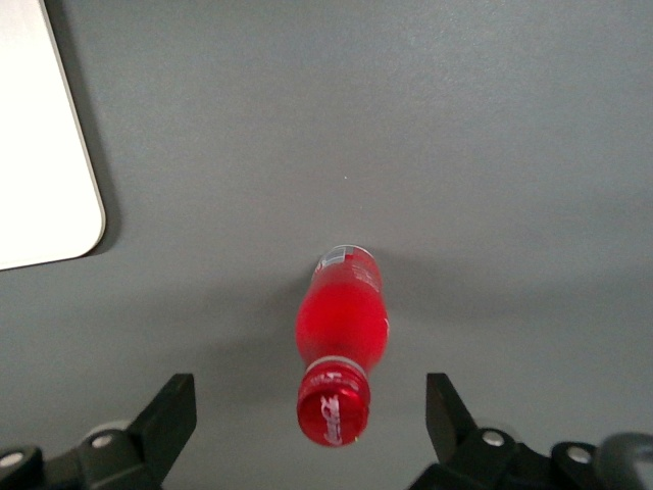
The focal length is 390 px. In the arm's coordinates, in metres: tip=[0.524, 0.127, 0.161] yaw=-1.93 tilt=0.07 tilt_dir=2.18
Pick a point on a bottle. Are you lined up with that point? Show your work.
Bottle: pixel (341, 332)
Where the gripper would land: (306, 380)
Error right in the picture ~ 0.014 m
Error up in the picture ~ 0.009 m
Picture right, in the arm's axes = (cos(yaw), sin(yaw)) = (cos(-1.93), sin(-1.93)) = (-0.352, -0.936)
Picture up, in the arm's axes = (-sin(yaw), cos(yaw)) = (0.936, -0.352)
Move = error right * picture right + error up * picture up = 0.014 * (-0.352, -0.936) + 0.009 * (0.936, -0.352) = (0.003, -0.016) m
Goal = tip + move = (0.524, 0.127) + (0.003, -0.016) = (0.527, 0.111) m
Distance to move = sqrt(0.003**2 + (-0.016)**2) = 0.016 m
Lined up (within 0.02 m)? 0.016 < 0.02, so yes
